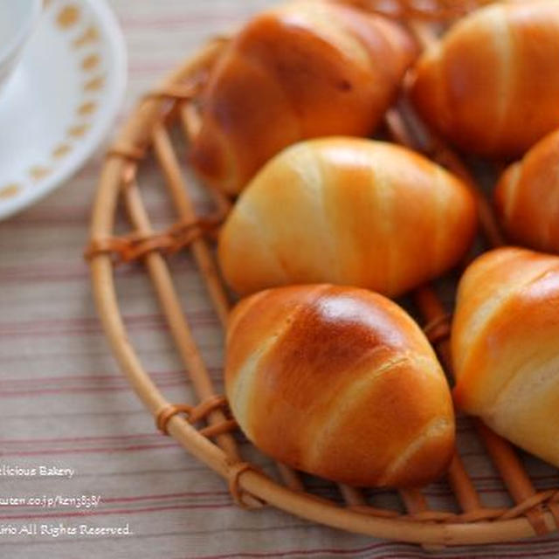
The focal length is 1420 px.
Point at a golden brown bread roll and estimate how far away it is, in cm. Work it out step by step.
Pixel: (346, 220)
Endpoints: (222, 231), (473, 208)
Size in the image = √((473 - 222)² + (231 - 208)²) = 252 px
Actual size ≈ 9.5 cm
Distance from the camera = focal length · actual size / size in the image = 1420 · 9.5 / 252 = 53.5 cm
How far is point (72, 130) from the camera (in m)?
0.613
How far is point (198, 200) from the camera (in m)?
0.611
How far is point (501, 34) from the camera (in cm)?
56.2
